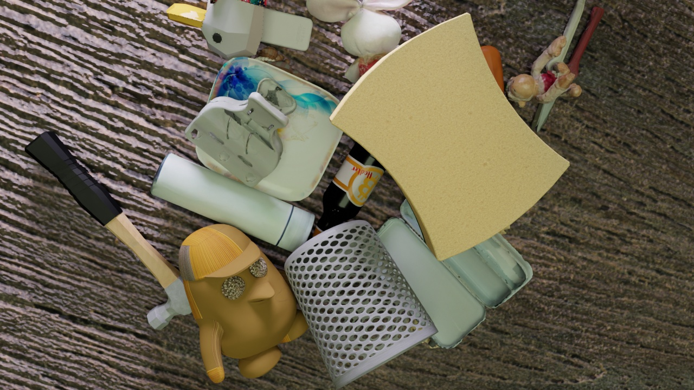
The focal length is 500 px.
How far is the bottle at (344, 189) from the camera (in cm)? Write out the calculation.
Edge pixels: (365, 150), (313, 236)
True size parallel to the image plane: about 15.0 cm
Size in the image = sqrt((365 - 313)^2 + (236 - 150)^2) = 100 px
Depth = focal length * true size / size in the image = 500 * 15.0 / 100 = 75.0 cm
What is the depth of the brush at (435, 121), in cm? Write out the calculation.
Edge pixels: (386, 54), (507, 228)
True size parallel to the image plane: about 26.1 cm
Size in the image = sqrt((507 - 386)^2 + (228 - 54)^2) = 212 px
Depth = focal length * true size / size in the image = 500 * 26.1 / 212 = 61.6 cm
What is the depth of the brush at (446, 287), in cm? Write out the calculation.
Edge pixels: (401, 227), (485, 314)
True size parallel to the image plane: about 19.1 cm
Size in the image = sqrt((485 - 401)^2 + (314 - 227)^2) = 121 px
Depth = focal length * true size / size in the image = 500 * 19.1 / 121 = 78.9 cm
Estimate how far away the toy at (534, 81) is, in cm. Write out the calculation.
Edge pixels: (506, 95), (575, 74)
True size parallel to the image plane: about 10.4 cm
Size in the image = sqrt((575 - 506)^2 + (95 - 74)^2) = 72 px
Depth = focal length * true size / size in the image = 500 * 10.4 / 72 = 72.2 cm
